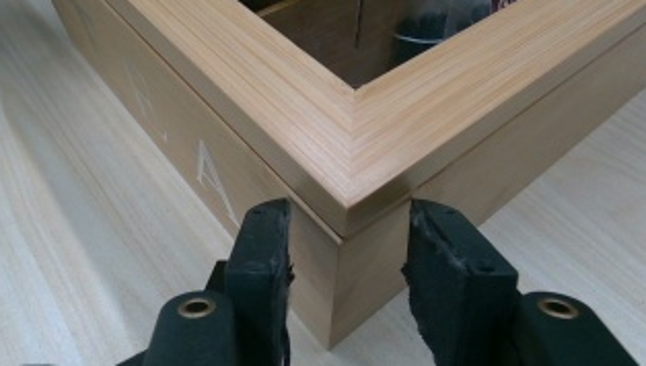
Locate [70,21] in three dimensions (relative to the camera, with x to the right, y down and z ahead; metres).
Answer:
(-0.126, -0.081, 0.223)

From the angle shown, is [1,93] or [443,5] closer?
[443,5]

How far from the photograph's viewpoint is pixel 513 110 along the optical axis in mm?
113

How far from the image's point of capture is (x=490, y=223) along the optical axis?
18.8cm

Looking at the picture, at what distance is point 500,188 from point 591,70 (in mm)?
49

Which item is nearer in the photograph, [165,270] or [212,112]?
[212,112]

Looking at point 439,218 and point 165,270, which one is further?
point 165,270

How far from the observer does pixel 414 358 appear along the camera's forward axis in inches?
5.97

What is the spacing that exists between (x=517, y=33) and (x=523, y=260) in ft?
0.31

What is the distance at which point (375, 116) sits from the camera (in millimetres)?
100

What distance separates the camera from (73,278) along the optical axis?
0.545 ft

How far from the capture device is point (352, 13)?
0.17m

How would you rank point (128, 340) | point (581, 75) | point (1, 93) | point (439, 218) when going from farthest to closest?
point (1, 93)
point (128, 340)
point (581, 75)
point (439, 218)

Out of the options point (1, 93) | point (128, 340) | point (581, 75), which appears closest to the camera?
point (581, 75)

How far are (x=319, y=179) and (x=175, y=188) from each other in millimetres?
123

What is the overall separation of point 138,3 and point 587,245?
18.2cm

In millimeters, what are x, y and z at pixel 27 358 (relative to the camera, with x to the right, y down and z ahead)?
(-101, 60, 147)

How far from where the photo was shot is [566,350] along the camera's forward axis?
0.06 m

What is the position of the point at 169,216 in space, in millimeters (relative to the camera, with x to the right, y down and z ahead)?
(-64, 14, 185)

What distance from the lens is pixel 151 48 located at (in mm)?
122

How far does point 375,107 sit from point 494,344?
5.5 centimetres

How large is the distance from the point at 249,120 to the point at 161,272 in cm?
10.4

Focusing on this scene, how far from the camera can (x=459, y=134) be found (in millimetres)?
99
